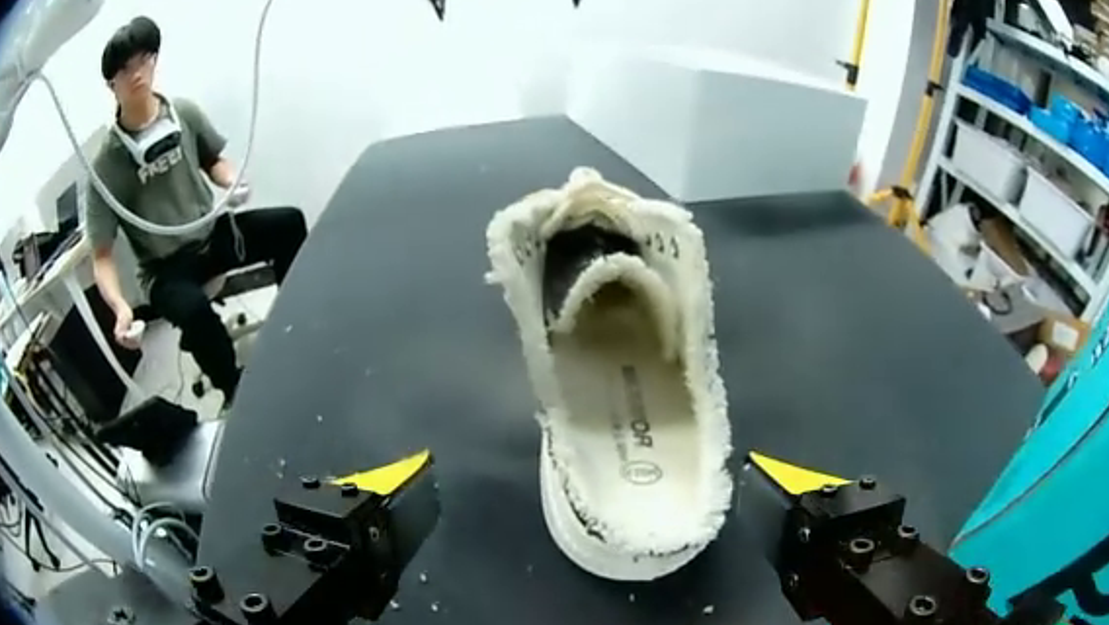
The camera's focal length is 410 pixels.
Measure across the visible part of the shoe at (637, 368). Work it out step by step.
Physical size: about 7.3 cm
Edges: (534, 394), (718, 349)
Size in pixels = sqrt((718 - 534)^2 + (394 - 349)^2) = 189 px
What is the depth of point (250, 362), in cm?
22.5
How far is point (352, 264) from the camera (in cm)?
31.7
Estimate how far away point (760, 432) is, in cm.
20.4
